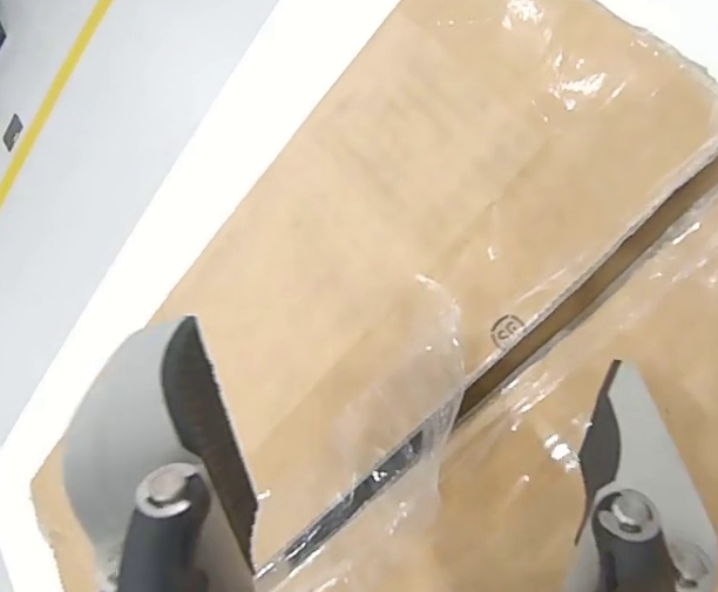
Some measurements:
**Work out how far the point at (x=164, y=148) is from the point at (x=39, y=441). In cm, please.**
~122.1 cm

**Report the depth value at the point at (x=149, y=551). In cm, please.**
Maybe 7.6 cm.

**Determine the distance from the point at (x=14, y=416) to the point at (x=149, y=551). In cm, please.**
~208.8 cm

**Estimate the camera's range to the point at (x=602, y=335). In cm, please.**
Its depth is about 13.4 cm.

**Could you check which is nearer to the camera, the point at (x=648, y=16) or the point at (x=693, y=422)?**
the point at (x=693, y=422)

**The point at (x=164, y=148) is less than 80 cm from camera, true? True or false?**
false

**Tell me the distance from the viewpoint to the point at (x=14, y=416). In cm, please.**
Estimated at 182.8 cm.

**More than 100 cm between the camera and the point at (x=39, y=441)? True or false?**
false

